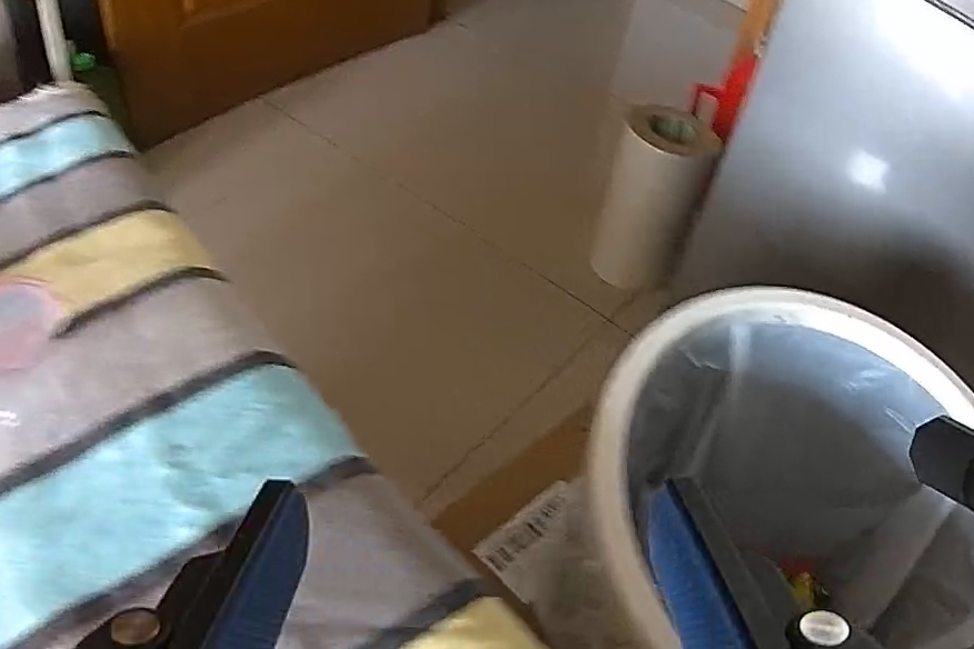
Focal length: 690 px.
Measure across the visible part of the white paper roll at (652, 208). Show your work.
Real span ≈ 26.6 cm
Endpoints: (630, 288), (680, 110)
Apparent span = sqrt((680 - 630)^2 + (288 - 110)^2) = 185 px
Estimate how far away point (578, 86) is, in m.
1.448
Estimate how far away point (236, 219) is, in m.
1.018
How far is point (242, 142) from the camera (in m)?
1.156
